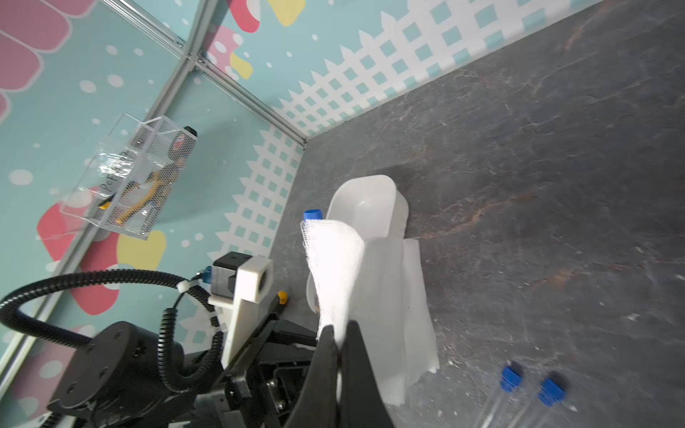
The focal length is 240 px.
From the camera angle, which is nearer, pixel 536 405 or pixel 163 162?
pixel 536 405

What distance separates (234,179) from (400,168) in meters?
0.549

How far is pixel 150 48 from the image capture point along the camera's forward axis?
0.653 meters

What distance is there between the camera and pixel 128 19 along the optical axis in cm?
62.0

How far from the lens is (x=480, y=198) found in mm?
358

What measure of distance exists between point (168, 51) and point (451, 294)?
0.897 m

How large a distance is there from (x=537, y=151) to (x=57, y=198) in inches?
36.19

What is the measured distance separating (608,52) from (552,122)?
101 millimetres

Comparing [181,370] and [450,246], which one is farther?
[450,246]

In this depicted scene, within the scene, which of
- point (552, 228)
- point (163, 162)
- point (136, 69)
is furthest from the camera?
point (136, 69)

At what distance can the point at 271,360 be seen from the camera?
8.15 inches

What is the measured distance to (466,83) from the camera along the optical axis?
45.9cm

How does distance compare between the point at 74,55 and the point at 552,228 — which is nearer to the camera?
the point at 552,228

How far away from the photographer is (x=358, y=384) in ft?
0.204

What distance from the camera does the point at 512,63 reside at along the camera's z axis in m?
0.404

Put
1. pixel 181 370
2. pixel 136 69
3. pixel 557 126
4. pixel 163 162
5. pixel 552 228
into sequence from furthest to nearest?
1. pixel 136 69
2. pixel 163 162
3. pixel 557 126
4. pixel 552 228
5. pixel 181 370

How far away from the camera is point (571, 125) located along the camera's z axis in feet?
1.015

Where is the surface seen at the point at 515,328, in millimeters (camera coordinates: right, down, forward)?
(204, 130, 274)

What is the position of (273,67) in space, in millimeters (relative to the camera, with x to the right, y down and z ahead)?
(-182, -374, 689)

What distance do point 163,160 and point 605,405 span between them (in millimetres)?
757

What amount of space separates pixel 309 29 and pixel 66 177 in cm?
63.6

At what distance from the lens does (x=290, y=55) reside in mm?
634

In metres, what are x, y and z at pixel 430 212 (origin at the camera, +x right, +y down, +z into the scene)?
(0.160, 0.008, 0.410)
